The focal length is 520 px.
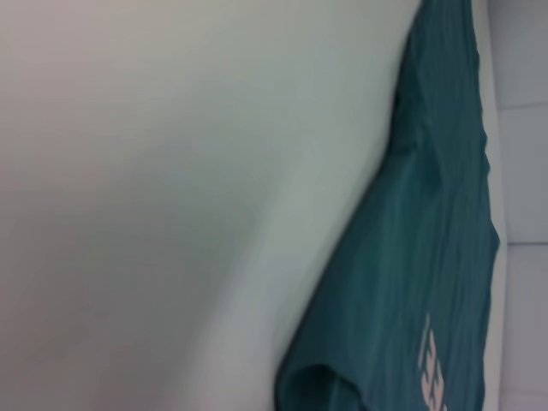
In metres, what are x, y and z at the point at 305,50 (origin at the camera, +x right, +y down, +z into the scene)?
(0.015, -0.066, 0.217)

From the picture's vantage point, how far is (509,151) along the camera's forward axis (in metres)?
1.083

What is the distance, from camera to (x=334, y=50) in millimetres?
245

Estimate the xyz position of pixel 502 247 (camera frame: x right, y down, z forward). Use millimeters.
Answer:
(488, 81, 1100)

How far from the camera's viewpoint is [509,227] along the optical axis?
3.976ft

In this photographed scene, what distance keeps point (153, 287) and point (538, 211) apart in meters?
1.194

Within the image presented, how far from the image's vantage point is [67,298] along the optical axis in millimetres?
113

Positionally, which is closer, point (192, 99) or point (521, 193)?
point (192, 99)

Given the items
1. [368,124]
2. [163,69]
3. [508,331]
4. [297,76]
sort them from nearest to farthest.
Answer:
[163,69]
[297,76]
[368,124]
[508,331]

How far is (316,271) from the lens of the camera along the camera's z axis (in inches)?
8.99

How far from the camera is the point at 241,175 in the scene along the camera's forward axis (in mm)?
174

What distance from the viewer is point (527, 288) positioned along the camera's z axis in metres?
1.151

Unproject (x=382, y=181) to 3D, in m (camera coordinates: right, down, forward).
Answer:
(0.066, -0.016, 0.305)

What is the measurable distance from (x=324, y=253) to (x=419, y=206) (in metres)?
0.157

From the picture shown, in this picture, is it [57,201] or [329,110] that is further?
[329,110]

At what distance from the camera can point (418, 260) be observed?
0.375 metres

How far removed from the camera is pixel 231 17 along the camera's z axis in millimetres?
168

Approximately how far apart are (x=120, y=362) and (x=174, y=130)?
62 mm

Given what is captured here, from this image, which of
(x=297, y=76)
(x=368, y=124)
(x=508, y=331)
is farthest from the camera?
(x=508, y=331)

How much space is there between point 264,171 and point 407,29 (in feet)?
0.795

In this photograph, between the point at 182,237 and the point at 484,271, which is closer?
the point at 182,237

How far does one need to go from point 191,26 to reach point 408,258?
0.239 meters

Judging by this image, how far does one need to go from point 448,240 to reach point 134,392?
41.6 cm
